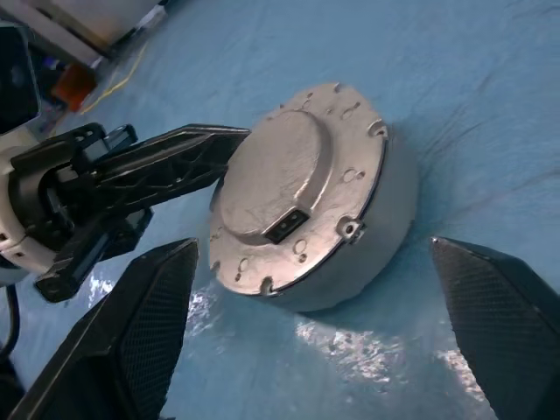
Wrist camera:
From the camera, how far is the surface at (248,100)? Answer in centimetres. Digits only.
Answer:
28.9
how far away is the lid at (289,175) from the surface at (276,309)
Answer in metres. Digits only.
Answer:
0.073
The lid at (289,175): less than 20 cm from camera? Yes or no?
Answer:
yes
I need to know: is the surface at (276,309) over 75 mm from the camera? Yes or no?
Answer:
yes
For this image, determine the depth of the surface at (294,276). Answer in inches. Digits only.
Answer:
4.4
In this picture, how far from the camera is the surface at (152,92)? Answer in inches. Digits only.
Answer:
20.2
